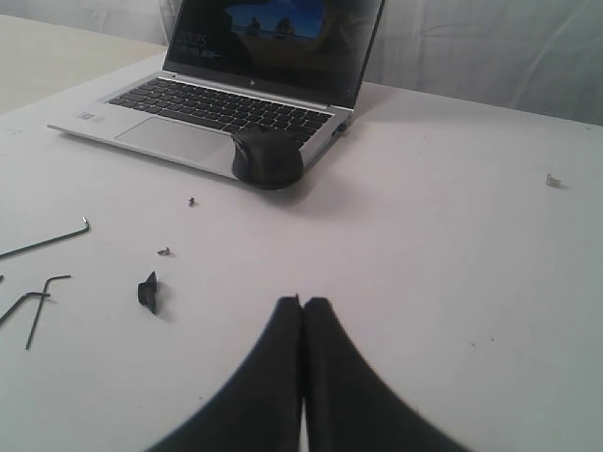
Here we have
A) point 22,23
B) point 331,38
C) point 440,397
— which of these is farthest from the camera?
point 22,23

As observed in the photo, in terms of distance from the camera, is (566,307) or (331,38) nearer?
(566,307)

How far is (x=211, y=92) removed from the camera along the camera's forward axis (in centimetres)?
63.2

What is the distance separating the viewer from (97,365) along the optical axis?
0.983 ft

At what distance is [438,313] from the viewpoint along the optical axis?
347 mm

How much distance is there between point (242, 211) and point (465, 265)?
198 mm

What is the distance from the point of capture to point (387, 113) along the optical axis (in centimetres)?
63.8

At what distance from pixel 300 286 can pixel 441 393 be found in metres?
0.12

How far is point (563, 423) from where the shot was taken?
28.3 cm

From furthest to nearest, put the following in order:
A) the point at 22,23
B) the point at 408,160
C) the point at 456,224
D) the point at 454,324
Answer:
the point at 22,23
the point at 408,160
the point at 456,224
the point at 454,324

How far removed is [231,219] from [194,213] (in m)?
0.04

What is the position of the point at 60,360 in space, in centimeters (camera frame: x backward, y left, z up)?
(-30.1, 15.0, -8.3)

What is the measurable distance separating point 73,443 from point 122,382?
1.58 inches

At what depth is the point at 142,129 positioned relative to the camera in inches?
21.30

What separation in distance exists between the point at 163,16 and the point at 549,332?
0.89 metres

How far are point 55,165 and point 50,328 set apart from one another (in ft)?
0.76

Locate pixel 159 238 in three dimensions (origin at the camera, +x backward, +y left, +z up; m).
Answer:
(-0.402, 0.120, -0.010)

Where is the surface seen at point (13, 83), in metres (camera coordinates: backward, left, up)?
(-0.668, 0.408, 0.202)

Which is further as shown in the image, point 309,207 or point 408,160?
point 408,160

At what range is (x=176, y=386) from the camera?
0.29 metres

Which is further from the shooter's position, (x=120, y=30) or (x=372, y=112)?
(x=120, y=30)

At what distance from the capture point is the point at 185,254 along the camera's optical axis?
38.6cm

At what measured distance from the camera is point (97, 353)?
12.08 inches
